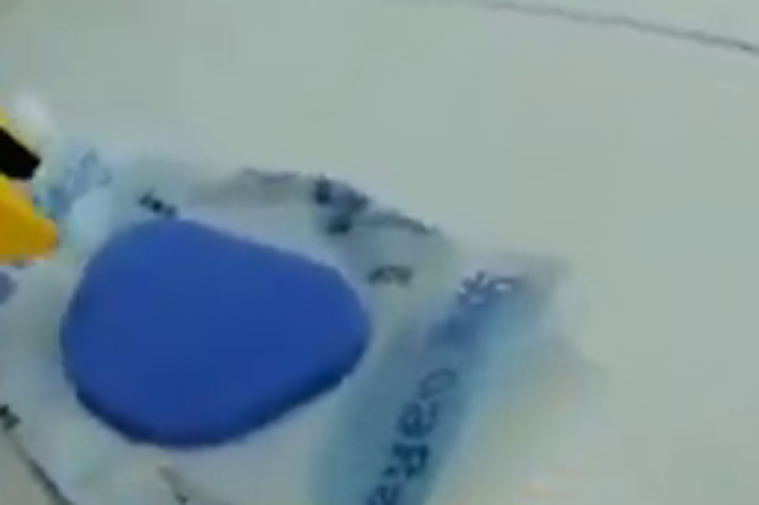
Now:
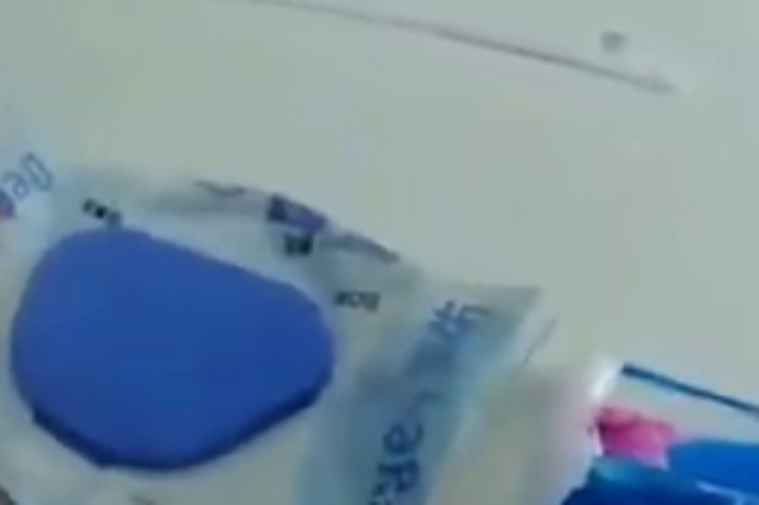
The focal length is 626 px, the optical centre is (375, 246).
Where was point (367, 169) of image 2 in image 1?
[634, 174]
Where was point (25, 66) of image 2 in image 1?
[197, 77]
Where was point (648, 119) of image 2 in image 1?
out of view
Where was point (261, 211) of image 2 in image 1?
moved
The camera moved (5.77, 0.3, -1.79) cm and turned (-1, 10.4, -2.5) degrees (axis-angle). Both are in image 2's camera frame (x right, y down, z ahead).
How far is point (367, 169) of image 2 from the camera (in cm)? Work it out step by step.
In image 1: (634, 174)
Lens distortion: too large to triangulate
Depth by eye ≈ 24.1 cm
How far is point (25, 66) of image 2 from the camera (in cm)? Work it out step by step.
In image 1: (197, 77)
Lens distortion: too large to triangulate
Depth by eye ≈ 31.7 cm
